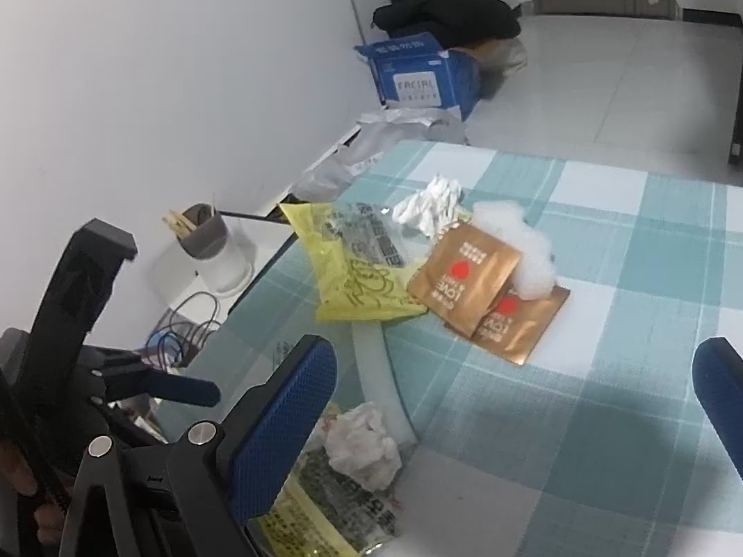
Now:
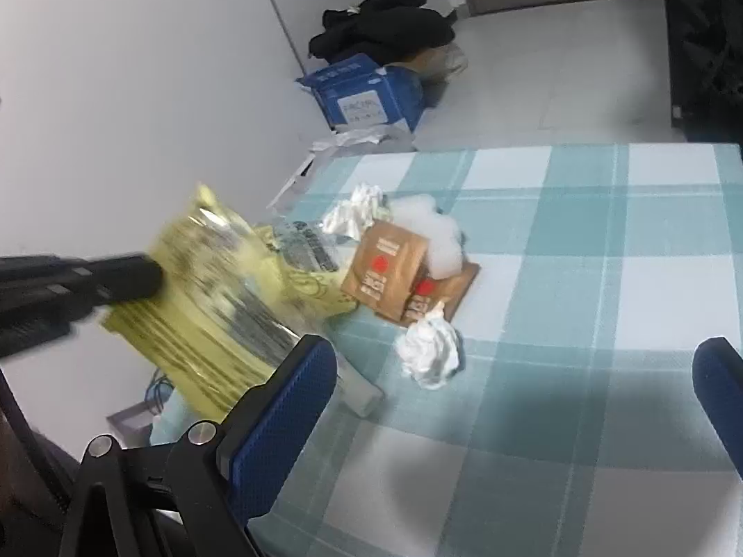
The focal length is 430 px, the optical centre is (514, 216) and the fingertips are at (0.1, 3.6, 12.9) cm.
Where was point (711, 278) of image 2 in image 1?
out of view
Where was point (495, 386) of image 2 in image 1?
[578, 428]
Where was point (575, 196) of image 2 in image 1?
[671, 232]
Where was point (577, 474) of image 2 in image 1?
[658, 531]
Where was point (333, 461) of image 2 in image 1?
[389, 493]
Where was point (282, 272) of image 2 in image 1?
[345, 260]
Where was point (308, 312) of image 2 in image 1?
[367, 309]
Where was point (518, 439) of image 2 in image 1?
[598, 489]
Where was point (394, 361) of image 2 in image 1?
[463, 383]
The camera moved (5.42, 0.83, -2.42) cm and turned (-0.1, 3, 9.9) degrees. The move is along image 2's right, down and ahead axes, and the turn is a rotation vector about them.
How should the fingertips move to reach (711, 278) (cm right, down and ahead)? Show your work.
Match in image 1: out of view, so can't triangulate
Depth ≈ 25.0 cm
Right of the camera ≈ 12.5 cm
Down from the camera ≈ 3.9 cm
From the fingertips = (right, down, depth) − fingertips = (12.5, 3.9, 25.0) − (0.1, 3.6, 12.9) = (12.4, 0.3, 12.1) cm
Is that point where the fingertips would close? no
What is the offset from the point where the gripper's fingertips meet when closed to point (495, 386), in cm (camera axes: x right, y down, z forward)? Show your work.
Match in image 1: (578, 428)
Lens distortion: too large to triangulate
Depth ≈ 23.6 cm
Right of the camera ≈ -1.1 cm
Down from the camera ≈ 9.9 cm
From the fingertips = (right, down, depth) − fingertips = (-1.1, 9.9, 23.6) − (0.1, 3.6, 12.9) = (-1.2, 6.3, 10.7) cm
Is that point where the fingertips would close? no
